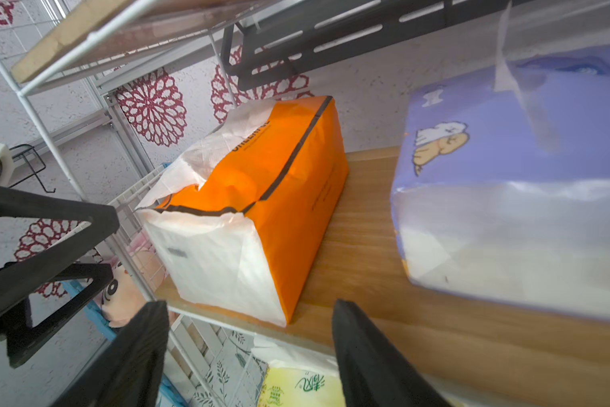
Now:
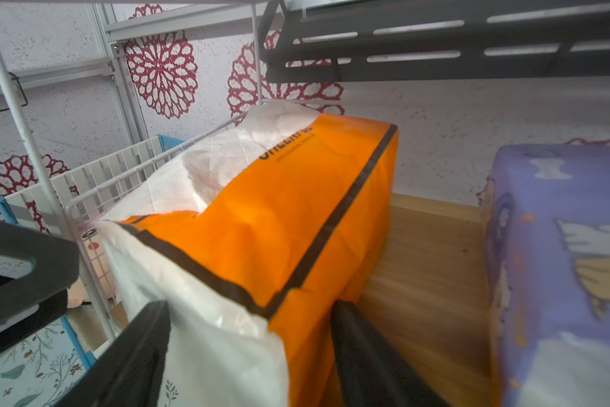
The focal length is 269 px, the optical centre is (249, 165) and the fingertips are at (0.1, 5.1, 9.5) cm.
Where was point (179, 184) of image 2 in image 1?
[183, 173]
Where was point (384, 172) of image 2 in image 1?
[322, 131]
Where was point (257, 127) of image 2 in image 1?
[235, 125]
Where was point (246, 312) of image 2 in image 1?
[231, 213]
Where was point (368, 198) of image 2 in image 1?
[307, 149]
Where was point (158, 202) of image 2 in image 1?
[171, 187]
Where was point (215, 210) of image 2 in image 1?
[210, 182]
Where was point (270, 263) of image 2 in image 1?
[246, 196]
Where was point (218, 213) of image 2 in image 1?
[213, 183]
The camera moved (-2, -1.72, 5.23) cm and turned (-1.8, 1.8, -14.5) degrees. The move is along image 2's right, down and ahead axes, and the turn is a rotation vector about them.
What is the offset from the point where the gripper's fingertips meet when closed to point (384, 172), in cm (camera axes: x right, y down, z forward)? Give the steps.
Same point in image 1: (322, 131)
Lens distortion: small
With the camera's turn undone = (322, 131) rotated by (1.8, -1.8, 14.5) degrees = (321, 141)
Shift in x = 321 - 384 = -63 px
Pixels from centre = 321 - 249 = 72 px
Depth = (focal length * move right - pixels from centre * move ahead) / shift = (269 * (-2) - 72 * 5.23) / (-63) = (-538 - 376.56) / (-63) = -914.56 / (-63) = 14.5 cm
Right of the camera = (x - centre x) * depth / focal length = (384 - 249) * 14.5 / 269 = 7.3 cm
Down from the camera = (y - centre y) * depth / focal length = (172 - 165) * 14.5 / 269 = 0.4 cm
From the fingertips = (right, down, depth) - fingertips = (7.3, 0.4, 14.5) - (0.1, 5.1, 9.5) = (7.2, -4.7, 5.0) cm
Between the fingers? no
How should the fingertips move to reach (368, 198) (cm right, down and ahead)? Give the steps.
Same point in image 1: (307, 149)
Lens distortion: small
With the camera's turn undone = (307, 149) rotated by (1.8, -1.8, 14.5) degrees = (302, 155)
Shift in x = 302 - 368 = -66 px
Pixels from centre = 302 - 249 = 53 px
Depth = (focal length * move right - pixels from centre * move ahead) / shift = (269 * (-2) - 53 * 5.23) / (-66) = (-538 - 277.19) / (-66) = -815.19 / (-66) = 12.4 cm
Right of the camera = (x - centre x) * depth / focal length = (368 - 249) * 12.4 / 269 = 5.5 cm
Down from the camera = (y - centre y) * depth / focal length = (198 - 165) * 12.4 / 269 = 1.5 cm
From the fingertips = (right, down, depth) - fingertips = (5.5, 1.5, 12.4) - (0.1, 5.1, 9.5) = (5.4, -3.6, 2.9) cm
Between the fingers? no
